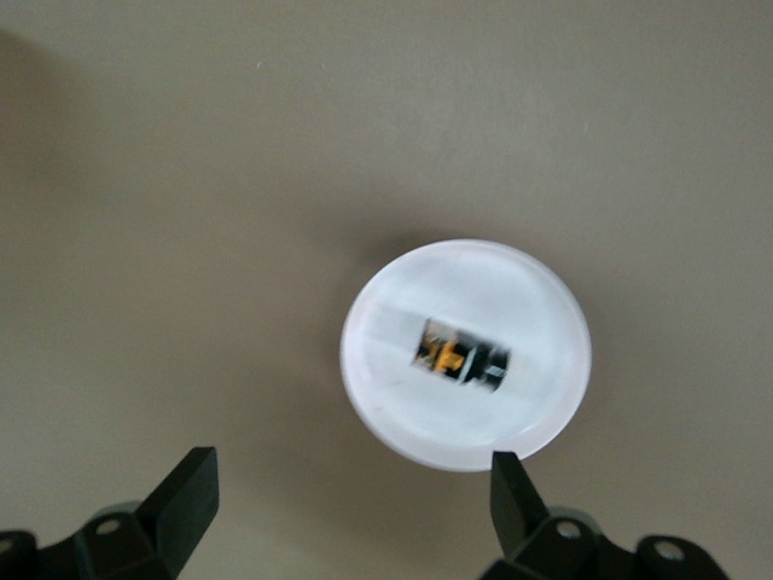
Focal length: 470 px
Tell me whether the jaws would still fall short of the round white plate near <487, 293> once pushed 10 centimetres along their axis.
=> yes
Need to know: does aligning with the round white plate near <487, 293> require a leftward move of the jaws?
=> no
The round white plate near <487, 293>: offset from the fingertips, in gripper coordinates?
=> right: 8.5 centimetres, up: 3.7 centimetres, forward: 18.8 centimetres
